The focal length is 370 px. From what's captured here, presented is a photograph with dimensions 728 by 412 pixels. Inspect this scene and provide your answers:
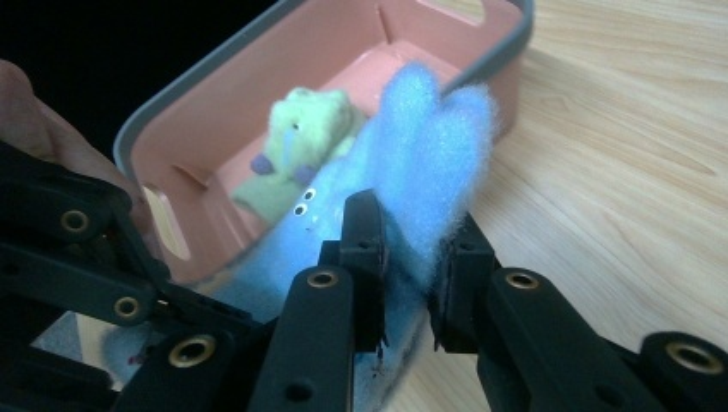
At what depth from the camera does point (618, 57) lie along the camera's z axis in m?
0.277

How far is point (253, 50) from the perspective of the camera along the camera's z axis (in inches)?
12.28

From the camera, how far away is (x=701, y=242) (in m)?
0.199

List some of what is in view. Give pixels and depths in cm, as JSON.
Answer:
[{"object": "pale green fleece glove", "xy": [296, 146], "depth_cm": 27.1}, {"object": "bin", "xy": [258, 69], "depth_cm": 32.3}]

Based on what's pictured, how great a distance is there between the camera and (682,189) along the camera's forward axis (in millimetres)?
216

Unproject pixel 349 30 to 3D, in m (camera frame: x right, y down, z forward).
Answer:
(-0.013, -0.164, 0.347)

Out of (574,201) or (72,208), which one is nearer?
(72,208)

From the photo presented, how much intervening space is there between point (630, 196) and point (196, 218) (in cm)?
31.2

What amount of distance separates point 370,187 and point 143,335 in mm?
70

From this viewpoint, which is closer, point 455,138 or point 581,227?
point 455,138

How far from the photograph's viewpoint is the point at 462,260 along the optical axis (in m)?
0.074

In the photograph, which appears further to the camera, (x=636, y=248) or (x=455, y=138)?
(x=636, y=248)

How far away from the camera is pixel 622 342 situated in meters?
0.189

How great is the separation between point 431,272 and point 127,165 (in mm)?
273

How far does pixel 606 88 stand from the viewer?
0.267m

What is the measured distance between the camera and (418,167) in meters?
0.087

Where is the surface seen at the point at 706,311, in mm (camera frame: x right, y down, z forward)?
(170, 53, 184)

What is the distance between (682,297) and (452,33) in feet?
0.751
